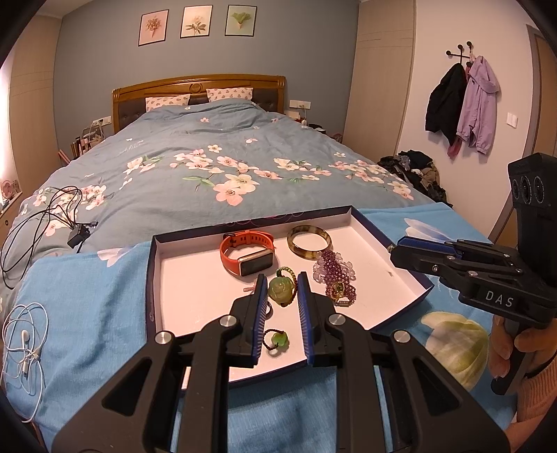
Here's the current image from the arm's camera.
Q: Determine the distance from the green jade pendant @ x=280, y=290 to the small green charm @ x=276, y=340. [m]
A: 0.08 m
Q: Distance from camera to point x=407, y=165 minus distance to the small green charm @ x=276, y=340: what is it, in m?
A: 1.23 m
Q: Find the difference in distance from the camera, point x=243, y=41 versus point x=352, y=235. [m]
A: 1.21 m
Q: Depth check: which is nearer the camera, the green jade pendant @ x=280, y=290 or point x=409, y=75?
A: The green jade pendant @ x=280, y=290
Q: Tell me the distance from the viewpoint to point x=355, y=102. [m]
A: 2.15 m
